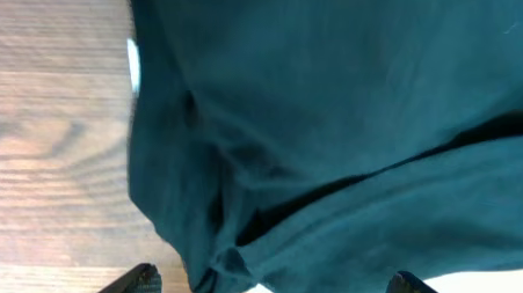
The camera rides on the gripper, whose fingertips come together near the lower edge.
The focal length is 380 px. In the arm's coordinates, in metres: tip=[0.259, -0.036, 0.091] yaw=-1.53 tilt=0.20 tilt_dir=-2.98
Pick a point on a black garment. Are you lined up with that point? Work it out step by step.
Black garment: pixel (389, 125)
Where the gripper would land: (270, 94)
Offset right in the picture ≈ 0.058 m
Offset up in the picture ≈ -0.016 m
Picture right, in the arm's axes = (cos(yaw), sin(yaw)) = (cos(-1.53), sin(-1.53)) = (0.041, -0.999)
Picture up, in the arm's axes = (-sin(yaw), cos(yaw)) = (0.999, 0.041)
Move = offset right × picture right + offset up × picture up = 0.058 × (0.041, -0.999) + (-0.016) × (0.999, 0.041) = (-0.014, -0.059) m
Goal = tip + move = (0.259, -0.036) + (-0.014, -0.059) = (0.245, -0.095) m
Distance to move = √((-0.014)² + (-0.059)²) = 0.061 m
Lined up (within 0.02 m)? 0.061 ≥ 0.02, so no
